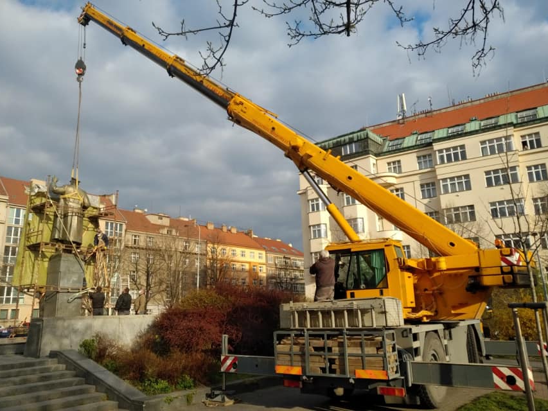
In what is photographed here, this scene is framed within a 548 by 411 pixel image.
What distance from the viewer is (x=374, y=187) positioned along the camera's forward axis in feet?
36.3

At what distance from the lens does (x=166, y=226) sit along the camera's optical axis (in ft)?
226

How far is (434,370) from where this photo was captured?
6.87 metres

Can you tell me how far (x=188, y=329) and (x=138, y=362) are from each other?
7.25 feet

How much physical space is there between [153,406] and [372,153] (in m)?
35.7

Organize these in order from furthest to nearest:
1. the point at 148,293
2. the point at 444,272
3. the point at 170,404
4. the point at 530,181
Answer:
the point at 148,293 → the point at 530,181 → the point at 444,272 → the point at 170,404

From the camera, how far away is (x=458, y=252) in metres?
10.2

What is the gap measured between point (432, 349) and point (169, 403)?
5521 mm

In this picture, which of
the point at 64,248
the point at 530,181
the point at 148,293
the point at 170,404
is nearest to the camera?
the point at 170,404

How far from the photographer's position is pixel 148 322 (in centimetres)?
1312

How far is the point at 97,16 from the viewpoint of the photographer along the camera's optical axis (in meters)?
16.6

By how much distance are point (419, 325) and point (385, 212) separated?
10.6 ft

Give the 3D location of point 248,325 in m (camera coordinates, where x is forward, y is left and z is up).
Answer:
(12.70, 0.79, -3.67)

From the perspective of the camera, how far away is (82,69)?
48.2 ft

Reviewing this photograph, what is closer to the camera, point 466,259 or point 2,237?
point 466,259

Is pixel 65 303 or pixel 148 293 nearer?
pixel 65 303

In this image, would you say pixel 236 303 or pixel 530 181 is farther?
pixel 530 181

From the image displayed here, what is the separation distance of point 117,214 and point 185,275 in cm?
1639

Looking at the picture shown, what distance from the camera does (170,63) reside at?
49.0 ft

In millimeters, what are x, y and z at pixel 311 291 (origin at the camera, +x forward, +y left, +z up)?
(40017, -3555, -8272)

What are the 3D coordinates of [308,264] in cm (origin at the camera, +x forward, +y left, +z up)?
(4042, -328, -569)

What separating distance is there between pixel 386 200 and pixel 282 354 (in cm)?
519

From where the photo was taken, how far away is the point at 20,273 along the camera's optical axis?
44.1 ft
